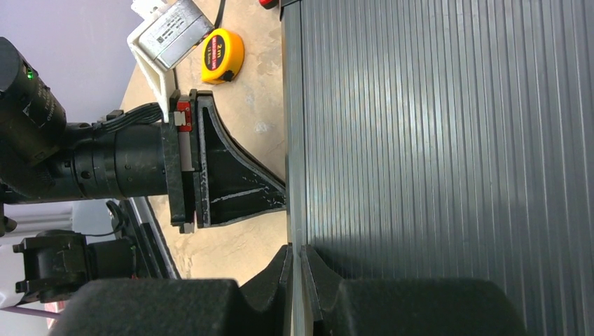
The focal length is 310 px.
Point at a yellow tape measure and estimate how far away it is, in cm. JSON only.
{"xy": [223, 43], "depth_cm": 33.1}
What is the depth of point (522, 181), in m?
0.102
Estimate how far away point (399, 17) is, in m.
0.126
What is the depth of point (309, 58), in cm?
15.2
